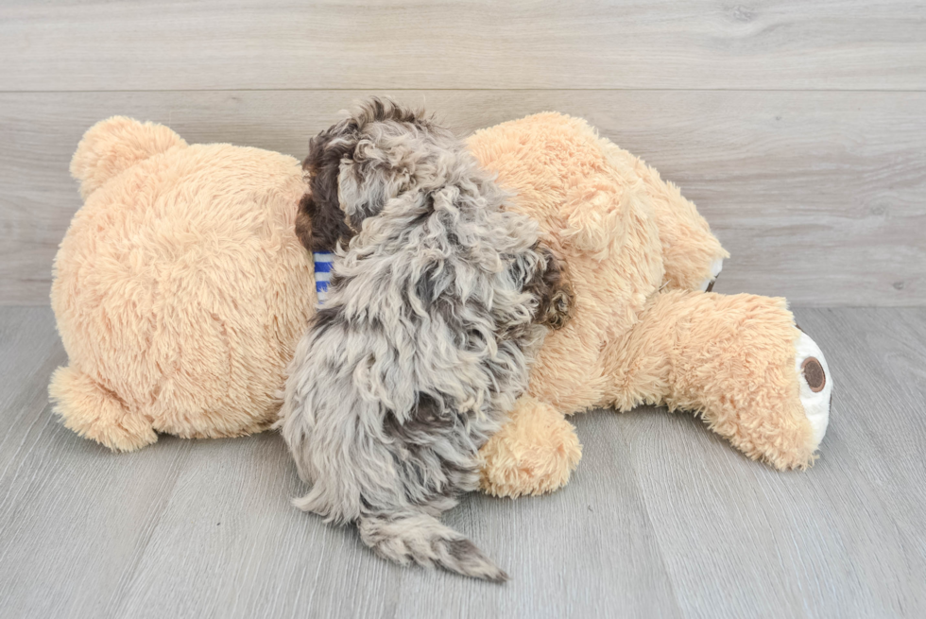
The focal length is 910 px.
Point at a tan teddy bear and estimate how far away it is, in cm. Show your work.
Location: (248, 295)
Opposite edges: (56, 272), (815, 346)
Apparent size = sqrt((815 - 56)^2 + (346 - 272)^2) = 763 px
Physical size ≈ 56.0 cm
Distance from the camera = focal length * physical size / apparent size = 910 * 56.0 / 763 = 66.8 cm
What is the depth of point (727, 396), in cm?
67.1
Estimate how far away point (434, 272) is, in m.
0.580
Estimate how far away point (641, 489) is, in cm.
64.4
